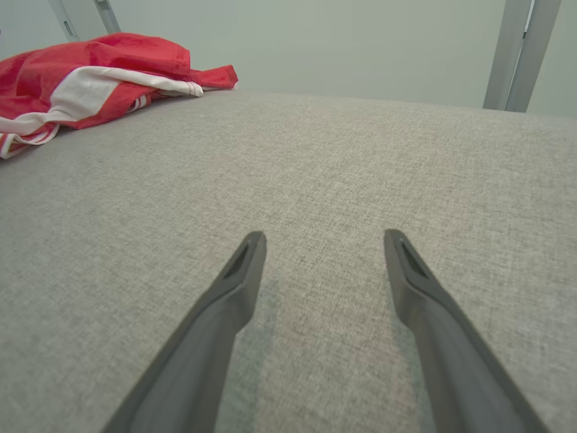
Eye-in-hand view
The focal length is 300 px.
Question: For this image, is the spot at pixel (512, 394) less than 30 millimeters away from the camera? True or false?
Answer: False

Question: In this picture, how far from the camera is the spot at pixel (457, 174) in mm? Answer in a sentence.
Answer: The camera's distance to the spot at pixel (457, 174) comes out to 156 millimeters.

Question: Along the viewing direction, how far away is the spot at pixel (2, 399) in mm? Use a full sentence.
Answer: The distance between the lens and the spot at pixel (2, 399) is 106 millimeters.

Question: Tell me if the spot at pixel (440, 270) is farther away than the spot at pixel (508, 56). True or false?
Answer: False

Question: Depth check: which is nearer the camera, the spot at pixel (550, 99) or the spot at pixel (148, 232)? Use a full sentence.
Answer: Between the spot at pixel (550, 99) and the spot at pixel (148, 232), the lens is nearest to the spot at pixel (148, 232).

